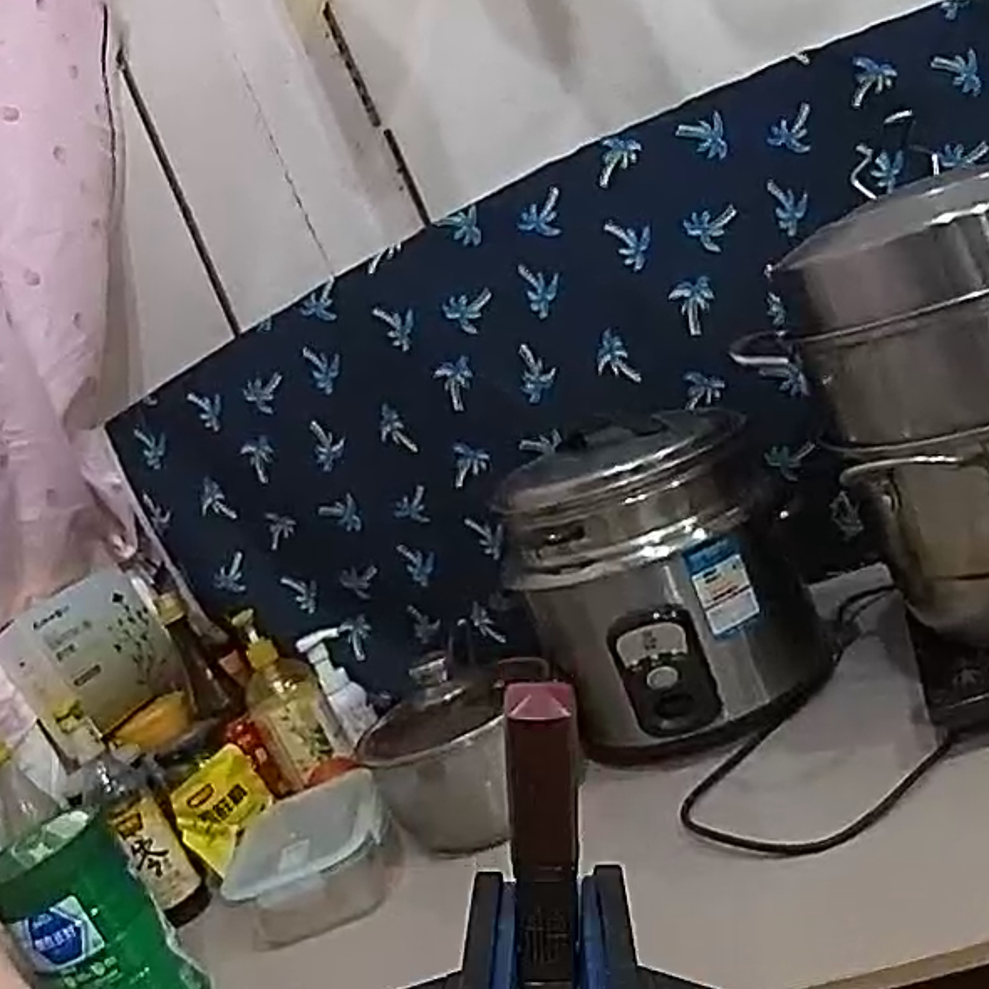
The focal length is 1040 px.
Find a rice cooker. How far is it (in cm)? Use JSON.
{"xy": [651, 572], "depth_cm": 82.3}
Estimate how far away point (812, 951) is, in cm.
58.0
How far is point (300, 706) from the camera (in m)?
1.09
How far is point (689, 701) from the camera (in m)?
0.85
